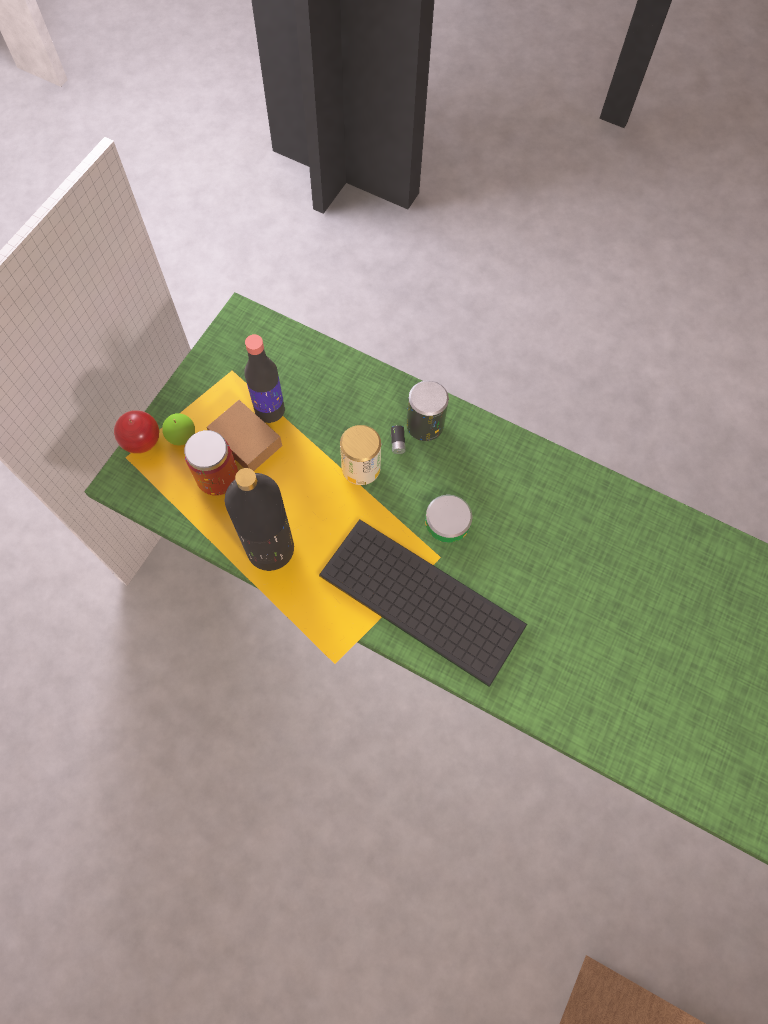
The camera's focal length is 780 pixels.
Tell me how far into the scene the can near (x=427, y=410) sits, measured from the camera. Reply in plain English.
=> Close to 1.43 meters.
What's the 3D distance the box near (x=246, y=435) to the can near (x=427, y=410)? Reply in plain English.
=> The distance is about 0.35 meters.
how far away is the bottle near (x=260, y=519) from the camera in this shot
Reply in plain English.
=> The bottle near (x=260, y=519) sits about 1.20 meters away.
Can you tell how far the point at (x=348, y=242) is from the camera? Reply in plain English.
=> About 2.87 meters.
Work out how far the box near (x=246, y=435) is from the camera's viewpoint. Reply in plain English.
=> Roughly 1.48 meters from the viewpoint.
